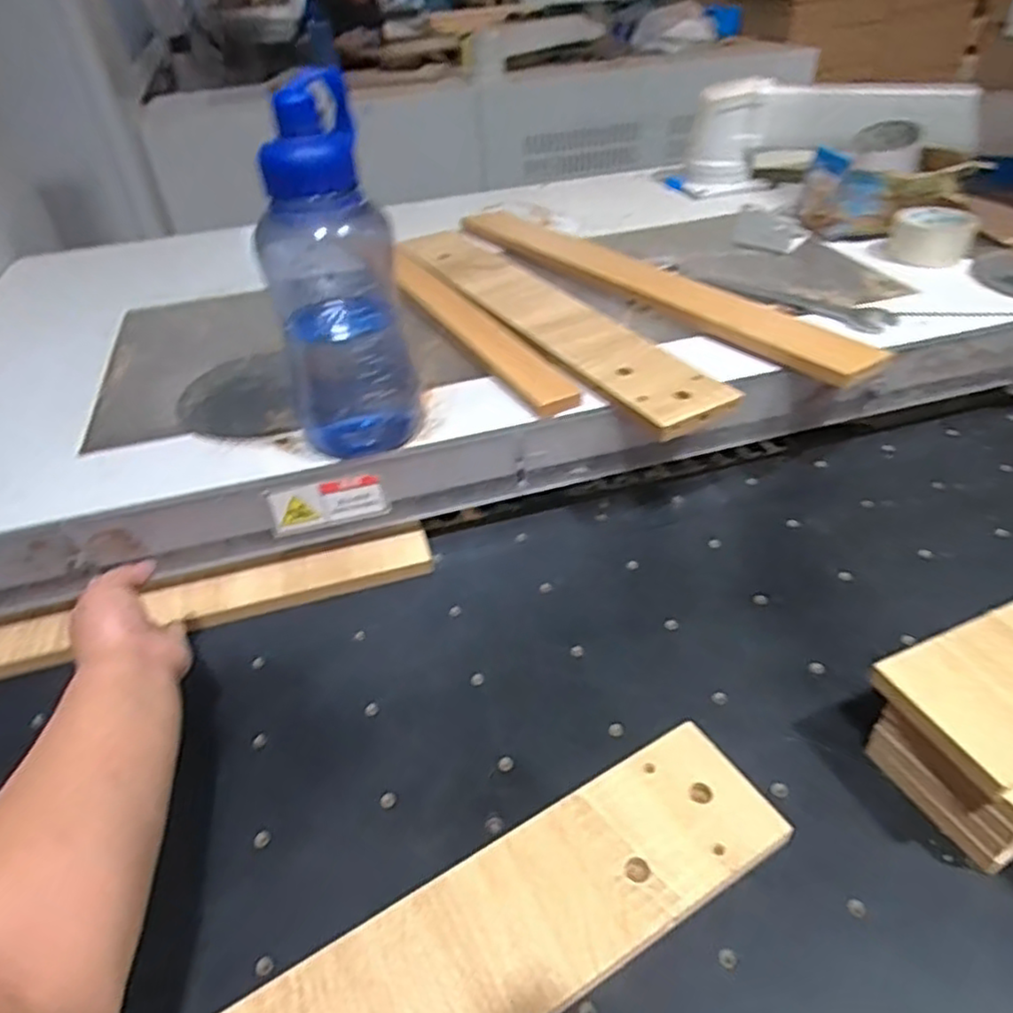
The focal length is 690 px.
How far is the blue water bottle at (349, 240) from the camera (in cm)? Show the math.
Endpoints: (285, 81), (379, 452)
Actual span: about 29.9 cm
Span in the image = sqrt((379 - 285)^2 + (452 - 81)^2) = 383 px
Depth = focal length * actual span / span in the image = 690 * 29.9 / 383 = 53.9 cm
